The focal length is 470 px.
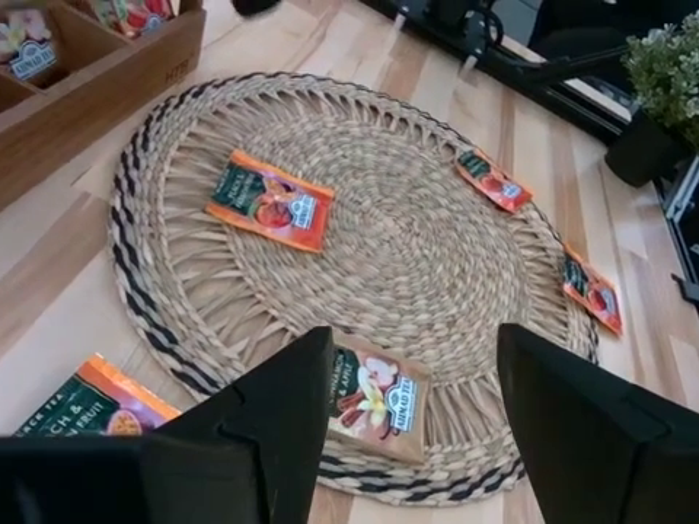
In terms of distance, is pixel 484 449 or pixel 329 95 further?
pixel 329 95

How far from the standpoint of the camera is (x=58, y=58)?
31.2 centimetres

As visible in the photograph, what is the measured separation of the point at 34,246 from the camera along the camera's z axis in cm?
24.9

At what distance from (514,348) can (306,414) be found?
4.2 centimetres

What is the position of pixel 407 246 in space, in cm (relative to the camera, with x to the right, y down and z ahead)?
(4.4, -1.1, 35.6)

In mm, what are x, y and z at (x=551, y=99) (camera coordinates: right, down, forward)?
(283, -227, 645)

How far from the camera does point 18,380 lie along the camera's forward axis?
0.689 feet

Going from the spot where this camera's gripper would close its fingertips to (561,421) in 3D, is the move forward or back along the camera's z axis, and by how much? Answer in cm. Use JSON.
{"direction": "back", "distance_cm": 3.4}

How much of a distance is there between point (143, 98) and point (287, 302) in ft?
0.60

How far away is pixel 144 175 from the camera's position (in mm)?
303

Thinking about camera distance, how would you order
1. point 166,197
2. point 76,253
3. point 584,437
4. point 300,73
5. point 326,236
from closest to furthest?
point 584,437 → point 76,253 → point 166,197 → point 326,236 → point 300,73

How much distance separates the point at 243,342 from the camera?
260mm

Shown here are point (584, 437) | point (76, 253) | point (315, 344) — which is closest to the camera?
point (584, 437)

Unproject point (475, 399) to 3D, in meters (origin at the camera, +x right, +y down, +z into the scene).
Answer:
(0.082, 0.089, 0.301)

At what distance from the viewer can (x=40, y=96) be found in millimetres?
254

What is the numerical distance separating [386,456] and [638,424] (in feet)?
0.70

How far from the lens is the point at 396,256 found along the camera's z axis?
0.34 m

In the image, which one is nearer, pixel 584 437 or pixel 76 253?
pixel 584 437

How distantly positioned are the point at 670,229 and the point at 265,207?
53.3cm

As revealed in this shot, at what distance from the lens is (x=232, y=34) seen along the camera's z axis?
17.54 inches

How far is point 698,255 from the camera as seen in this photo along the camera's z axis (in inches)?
28.92

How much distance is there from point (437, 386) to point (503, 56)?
20.80 inches

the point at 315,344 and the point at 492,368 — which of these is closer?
the point at 315,344

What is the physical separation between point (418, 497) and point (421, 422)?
4.0 centimetres

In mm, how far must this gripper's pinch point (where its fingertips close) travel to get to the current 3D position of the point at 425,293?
231

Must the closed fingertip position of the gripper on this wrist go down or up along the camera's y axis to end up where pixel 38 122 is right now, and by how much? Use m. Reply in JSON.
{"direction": "up", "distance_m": 0.093}

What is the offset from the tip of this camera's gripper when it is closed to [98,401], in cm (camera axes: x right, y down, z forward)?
(-12.6, 4.1, 10.3)
